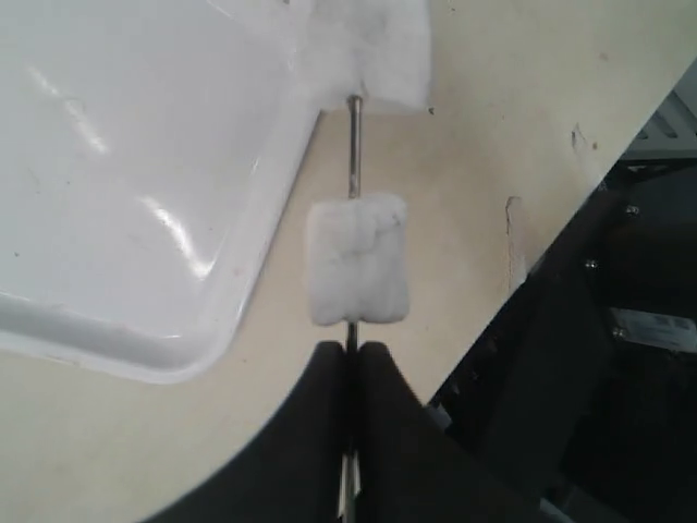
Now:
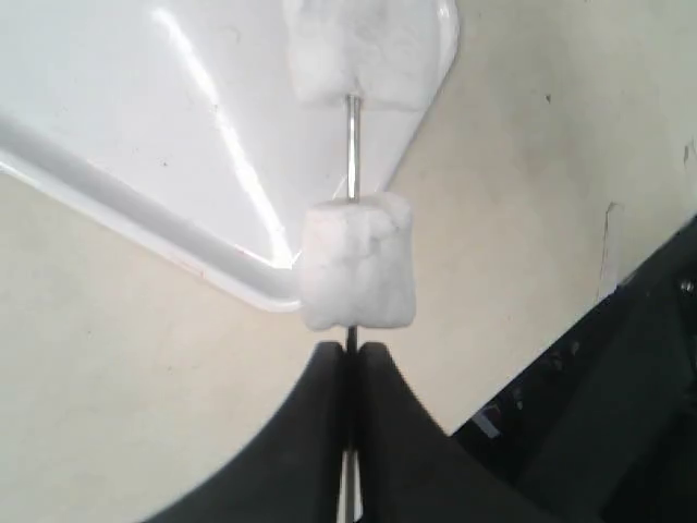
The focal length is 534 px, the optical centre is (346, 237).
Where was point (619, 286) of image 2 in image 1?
[529, 274]
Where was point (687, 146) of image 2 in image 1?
[574, 131]
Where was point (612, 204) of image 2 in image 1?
[510, 198]
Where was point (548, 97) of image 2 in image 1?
[431, 109]
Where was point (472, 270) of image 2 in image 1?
hidden
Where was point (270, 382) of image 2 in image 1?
[182, 457]
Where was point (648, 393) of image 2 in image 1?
[574, 370]
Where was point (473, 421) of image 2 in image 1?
hidden
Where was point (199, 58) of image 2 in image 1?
[36, 132]
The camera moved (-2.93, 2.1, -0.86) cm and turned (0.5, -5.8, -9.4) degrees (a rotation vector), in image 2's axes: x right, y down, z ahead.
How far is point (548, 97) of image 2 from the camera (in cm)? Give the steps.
Same point in image 1: (431, 109)
Lens distortion: small
Without the rotation = (431, 109) rotated by (-0.5, 5.8, 9.4) degrees = (507, 131)
Shift in x = 507 - 548 = -41 px
Pixels from centre = 507 - 346 = 161 px
Depth = (focal length * move right - pixels from centre * move ahead) / shift = (534 * (-2.93) - 161 * (-0.86)) / (-41) = (-1564.62 - (-138.46)) / (-41) = -1426.16 / (-41) = 34.8 cm
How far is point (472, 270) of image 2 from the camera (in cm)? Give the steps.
Same point in image 1: hidden, so can't triangulate
Depth by eye ~ 33.0 cm
